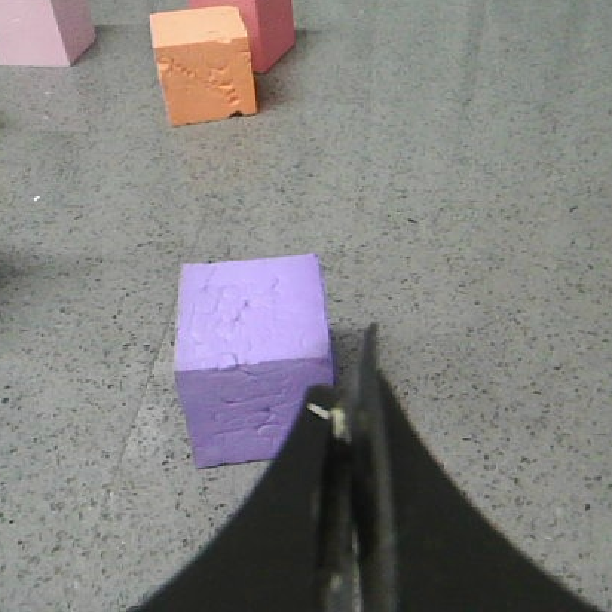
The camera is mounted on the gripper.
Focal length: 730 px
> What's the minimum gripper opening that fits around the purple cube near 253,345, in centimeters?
5.6 cm
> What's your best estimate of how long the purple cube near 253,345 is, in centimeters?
8.2 cm
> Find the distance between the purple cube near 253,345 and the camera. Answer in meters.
0.274 m
